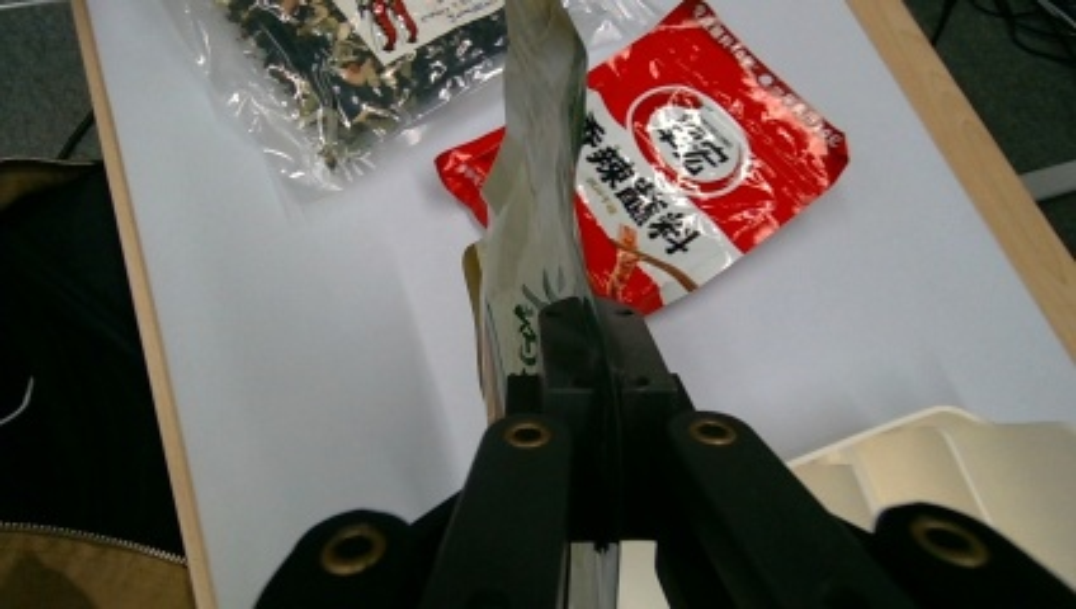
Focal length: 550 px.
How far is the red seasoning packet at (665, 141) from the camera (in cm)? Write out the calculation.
Physical span ≈ 15.1 cm
Endpoints: (607, 64), (746, 249)
Span in the image = sqrt((746 - 607)^2 + (249 - 64)^2) = 231 px
Depth = focal length * physical span / span in the image = 550 * 15.1 / 231 = 36.0 cm
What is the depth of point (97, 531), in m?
0.30
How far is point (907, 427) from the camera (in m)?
0.27
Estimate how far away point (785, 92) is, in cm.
34.9
